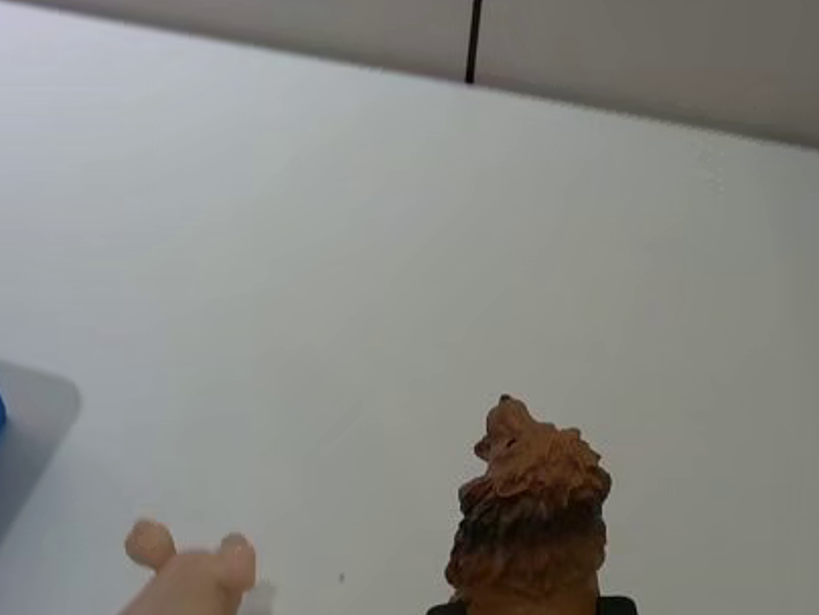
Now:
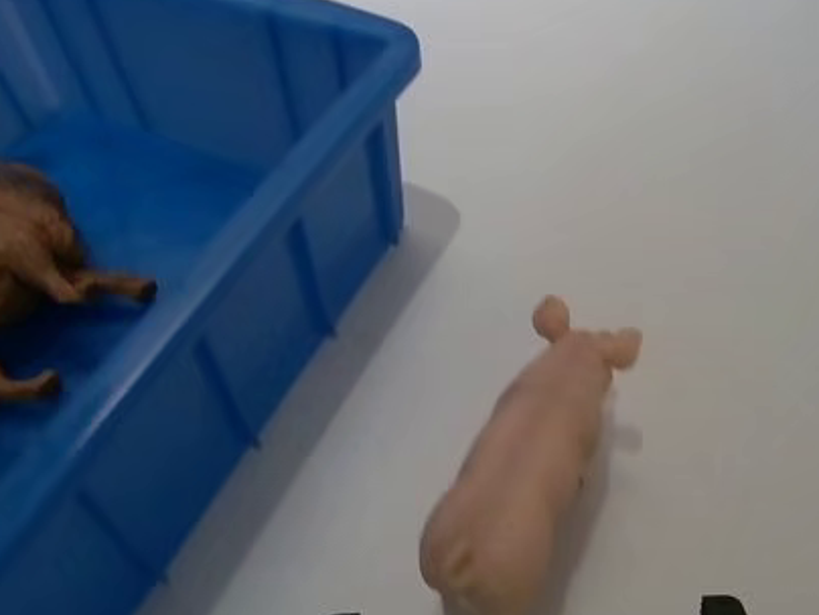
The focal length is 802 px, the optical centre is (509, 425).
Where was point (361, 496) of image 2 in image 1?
out of view
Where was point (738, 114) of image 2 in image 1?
[395, 240]
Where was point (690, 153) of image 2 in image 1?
[346, 288]
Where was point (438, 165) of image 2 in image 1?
[45, 339]
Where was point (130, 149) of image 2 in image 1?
out of view
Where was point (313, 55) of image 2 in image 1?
out of view
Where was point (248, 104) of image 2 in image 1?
out of view
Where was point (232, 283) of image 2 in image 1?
out of view
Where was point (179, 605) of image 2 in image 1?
out of view
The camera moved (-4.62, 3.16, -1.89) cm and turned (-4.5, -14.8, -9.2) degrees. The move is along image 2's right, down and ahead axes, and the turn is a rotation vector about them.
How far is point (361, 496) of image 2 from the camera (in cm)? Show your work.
Same point in image 1: out of view, so can't triangulate
Depth by eye ≈ 23.5 cm
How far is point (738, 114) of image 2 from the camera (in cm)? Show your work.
Same point in image 1: (395, 240)
Lens distortion: small
With the camera's turn undone = (395, 240) rotated by (4.5, 14.8, 9.2) degrees = (639, 172)
Parallax in x = 639 - 738 = -99 px
Pixels from centre = 639 - 509 = 130 px
Depth = (focal length · move right - pixels from centre · move ahead) / parallax = (802 · (-4.62) - 130 · (-1.89)) / (-99) = (-3705.24 - (-245.7)) / (-99) = -3459.54 / (-99) = 34.9 cm
